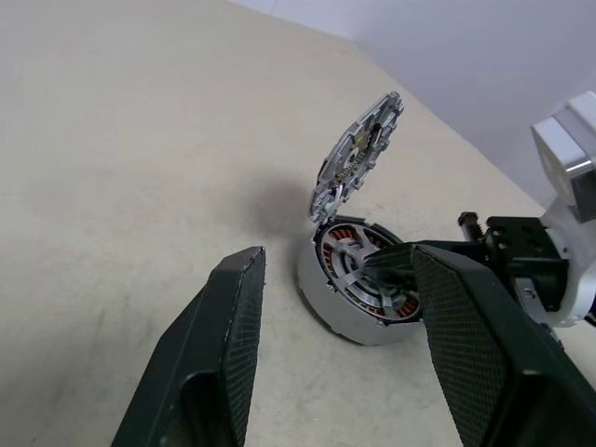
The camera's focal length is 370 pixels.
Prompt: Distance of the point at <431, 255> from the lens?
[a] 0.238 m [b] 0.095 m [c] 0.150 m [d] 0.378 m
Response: b

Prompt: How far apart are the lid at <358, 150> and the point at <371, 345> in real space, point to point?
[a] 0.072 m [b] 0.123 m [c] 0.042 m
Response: b

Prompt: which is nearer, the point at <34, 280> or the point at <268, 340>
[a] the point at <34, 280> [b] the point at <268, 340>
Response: a

